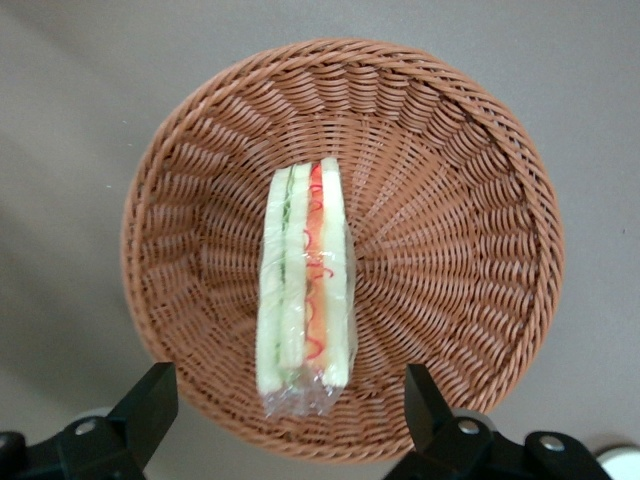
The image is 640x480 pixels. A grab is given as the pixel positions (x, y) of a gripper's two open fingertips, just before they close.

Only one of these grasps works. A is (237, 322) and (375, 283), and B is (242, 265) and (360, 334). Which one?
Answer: A

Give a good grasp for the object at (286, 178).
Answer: [[234, 314], [375, 280]]

